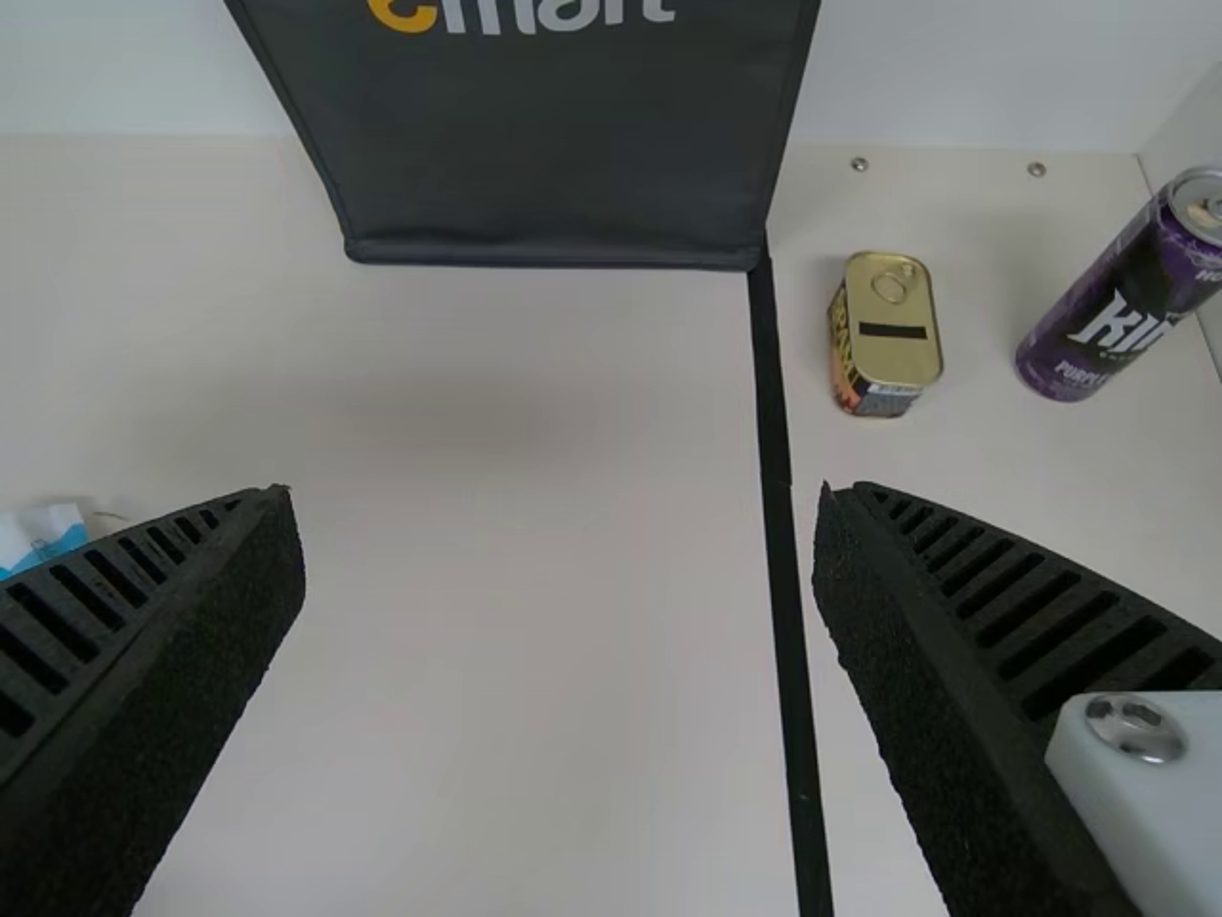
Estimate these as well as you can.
If this photo were rotated 180 degrees, which side would the tall purple can seen at <1159, 268> be on, right or left?
=> left
Would shoving the Spam can seen at <884, 325> rightward bring it closer to the middle of the picture?
=> no
If the Spam can seen at <884, 325> drifted to the right in the image, would it gain clearance from the tall purple can seen at <1159, 268>?
=> no
Which half of the photo could be discarded by mistake without losing the wet wipes pack seen at <41, 533>, right or left?
=> right
